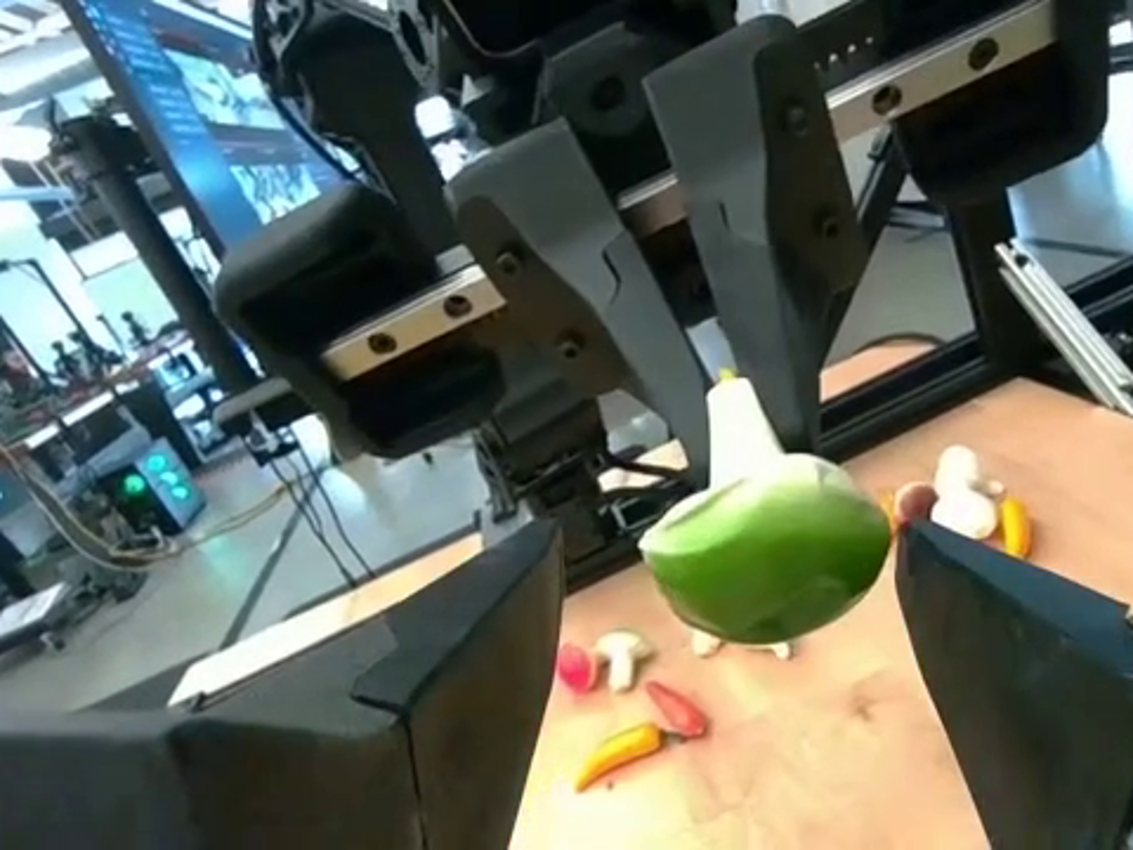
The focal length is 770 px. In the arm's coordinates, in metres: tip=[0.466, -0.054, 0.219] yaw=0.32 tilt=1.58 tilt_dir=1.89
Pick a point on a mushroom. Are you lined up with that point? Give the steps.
Mushroom: at (624, 648)
Where the gripper would land if it went straight down: (740, 565)
Gap right in the image ≈ -0.120 m
Gap up in the image ≈ 0.286 m, after correcting for the viewing angle (in raw pixels, the point is below the landing spot)
Image right, in the arm's axes = (cos(yaw), sin(yaw)) = (cos(0.32), sin(0.32)) = (0.949, 0.315)
Image up, in the arm's axes = (-sin(yaw), cos(yaw)) = (-0.315, 0.949)
Move = gap right * image right + gap up * image up = -0.120 * (0.949, 0.315) + 0.286 * (-0.315, 0.949) = (-0.204, 0.234) m
New position = tip + move = (0.466, -0.054) + (-0.204, 0.234) = (0.262, 0.180) m
Length of the move = sqrt((-0.204)^2 + 0.234^2) = 0.310 m
Lined up (within 0.02 m)? 0.310 >= 0.02, so no
